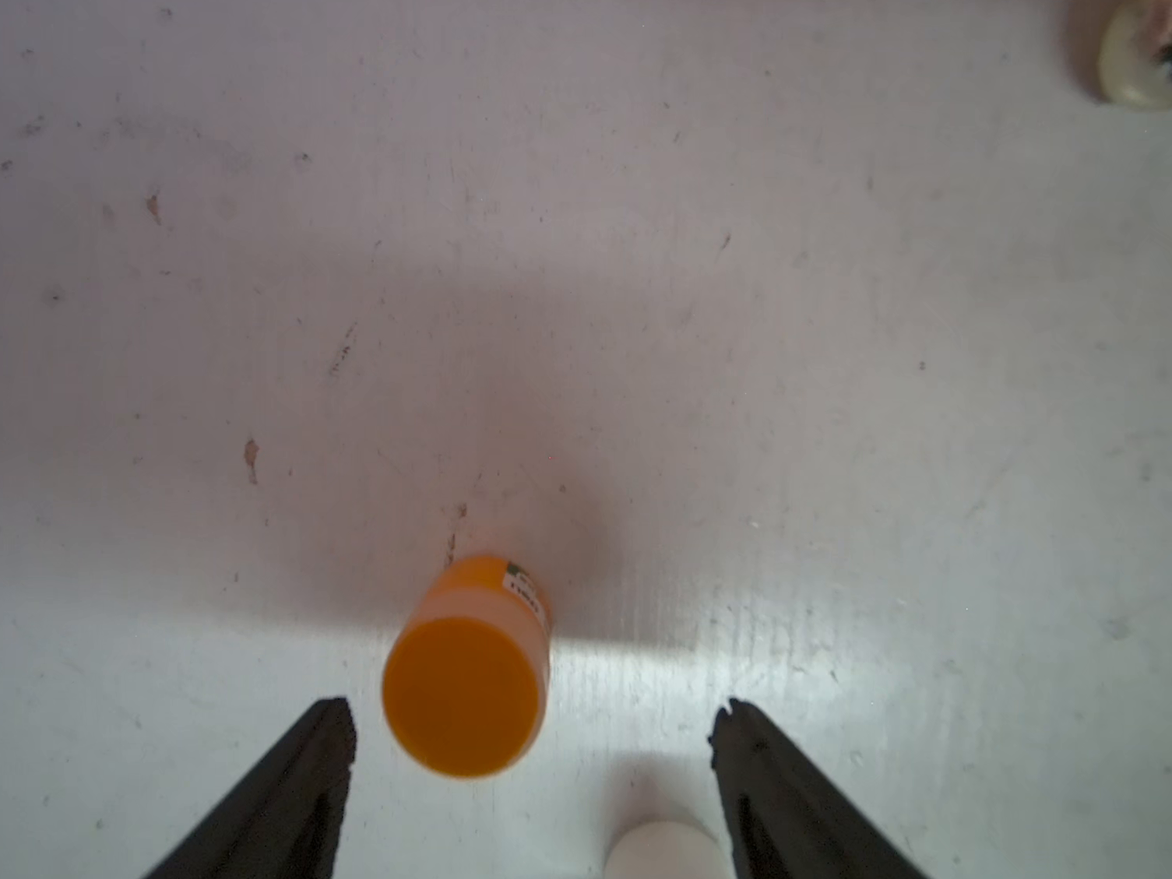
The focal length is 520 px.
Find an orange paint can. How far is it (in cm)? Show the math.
Position in the image: (466, 666)
Endpoints: (389, 657), (548, 675)
Span in the image = sqrt((548 - 389)**2 + (675 - 657)**2) = 160 px
True span ~ 3.2 cm
Distance = focal length * true span / span in the image = 520 * 3.2 / 160 = 10.4 cm
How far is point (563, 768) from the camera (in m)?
0.138
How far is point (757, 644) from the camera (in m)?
0.131
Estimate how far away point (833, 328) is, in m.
0.122
